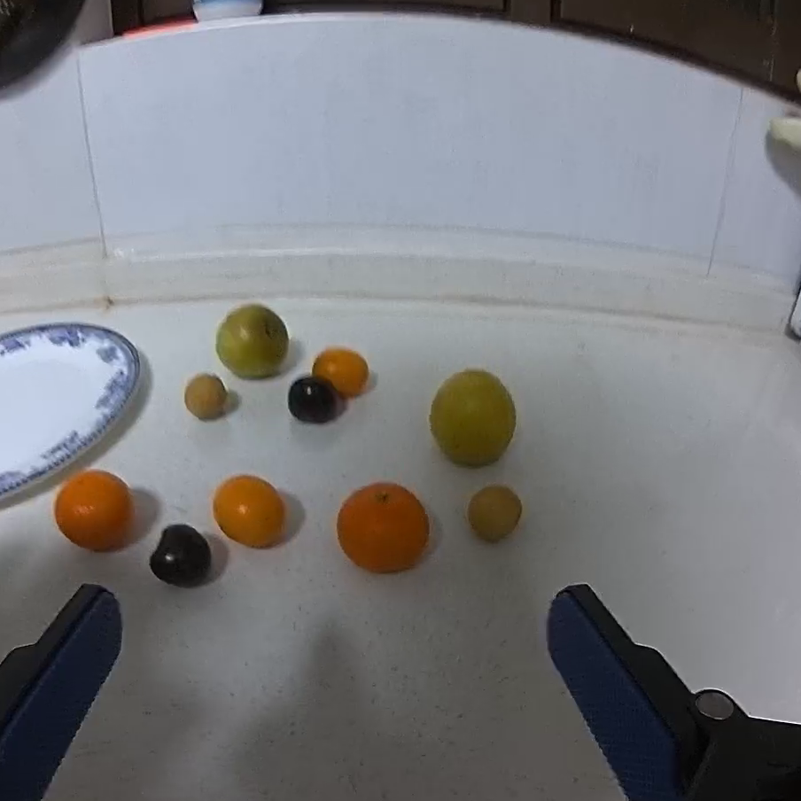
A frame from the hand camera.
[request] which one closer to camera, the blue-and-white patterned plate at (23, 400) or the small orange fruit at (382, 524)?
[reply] small orange fruit
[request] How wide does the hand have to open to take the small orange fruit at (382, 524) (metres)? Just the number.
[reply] 0.040
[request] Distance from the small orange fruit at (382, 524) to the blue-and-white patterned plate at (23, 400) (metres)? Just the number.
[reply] 0.282
